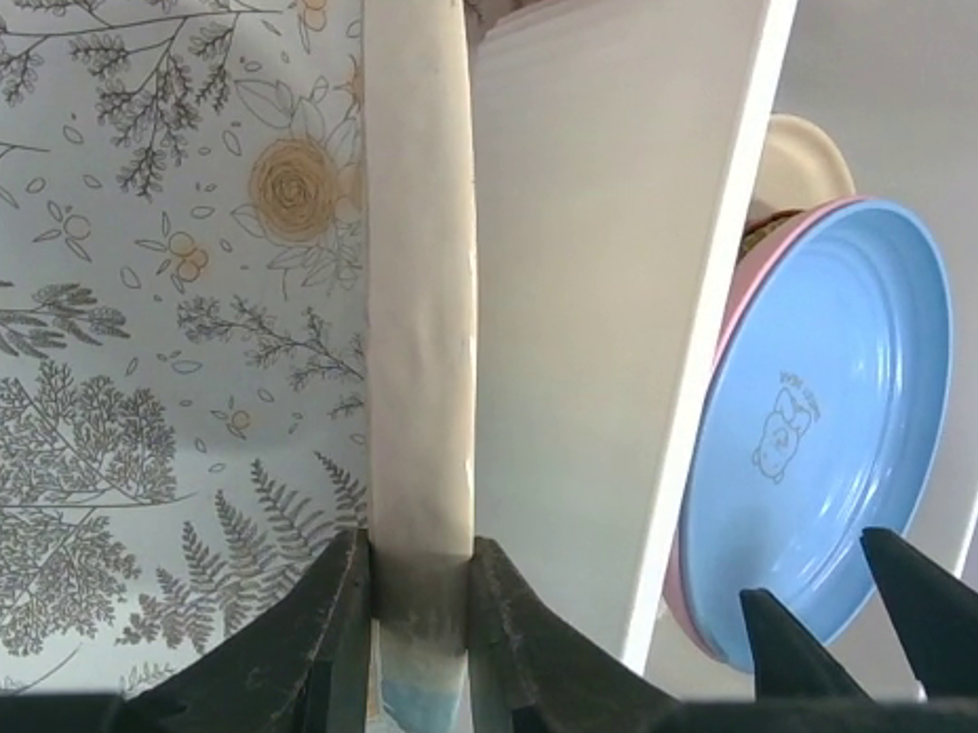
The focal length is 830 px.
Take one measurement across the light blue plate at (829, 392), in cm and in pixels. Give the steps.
Real size ~ 19.0 cm
Edge pixels: (747, 671), (887, 203)
Apparent size = sqrt((887 - 747)**2 + (671 - 203)**2) = 488 px
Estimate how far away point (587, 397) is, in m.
0.261
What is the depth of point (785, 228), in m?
0.294
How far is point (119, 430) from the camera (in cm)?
30.3
